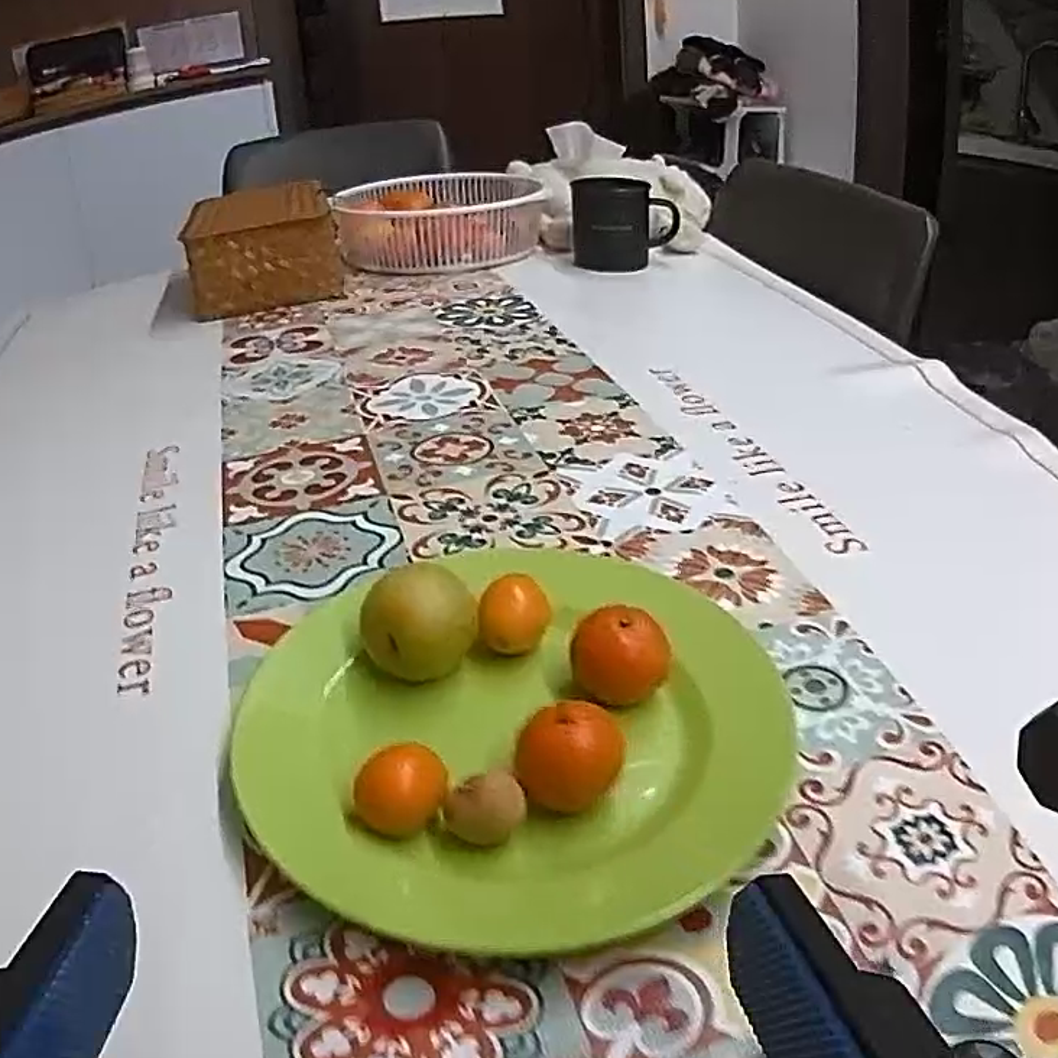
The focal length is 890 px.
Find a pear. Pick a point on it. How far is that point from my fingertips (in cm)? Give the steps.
Where the fingertips would meet: pixel (429, 880), depth ≈ 13.1 cm
Pear: pixel (416, 622), depth ≈ 35.4 cm
Forward = object depth − fingertip depth = 35.4 − 13.1 = 22.3 cm
Right of the fingertips ≈ -0.5 cm
Down from the fingertips ≈ -4.5 cm
Distance = √(forward² + right² + down²) = √(22.3² + (-0.5)² + (-4.5)²) = 22.8 cm
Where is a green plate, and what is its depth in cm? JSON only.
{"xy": [674, 867], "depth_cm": 28.0}
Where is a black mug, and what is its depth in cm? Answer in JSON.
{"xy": [616, 224], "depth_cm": 84.3}
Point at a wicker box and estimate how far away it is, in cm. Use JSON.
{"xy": [262, 253], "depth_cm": 81.7}
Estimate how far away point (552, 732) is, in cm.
30.6
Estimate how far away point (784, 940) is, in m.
0.10
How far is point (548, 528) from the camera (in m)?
0.48
